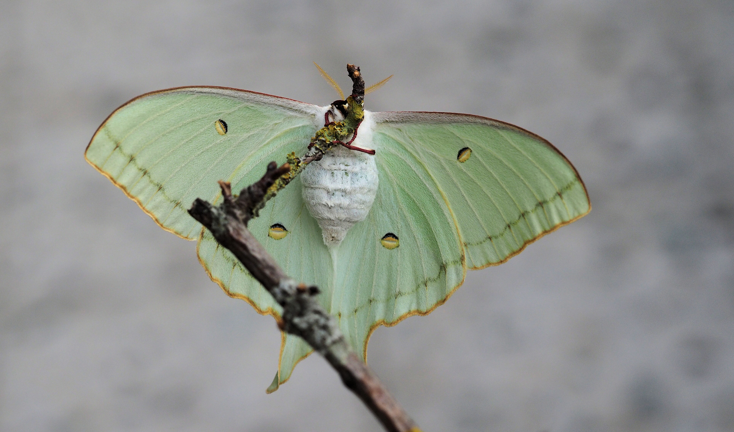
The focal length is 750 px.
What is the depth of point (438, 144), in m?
0.154
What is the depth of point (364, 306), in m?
0.166
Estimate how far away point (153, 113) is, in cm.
14.2
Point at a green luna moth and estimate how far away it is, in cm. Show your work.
Pixel: (342, 197)
Edges: (85, 157), (588, 211)
Apparent size = √((588 − 85)² + (211 − 157)²) = 506 px
True size ≈ 10.3 cm
Distance from the camera = focal length × true size / apparent size = 750 × 10.3 / 506 = 15.3 cm
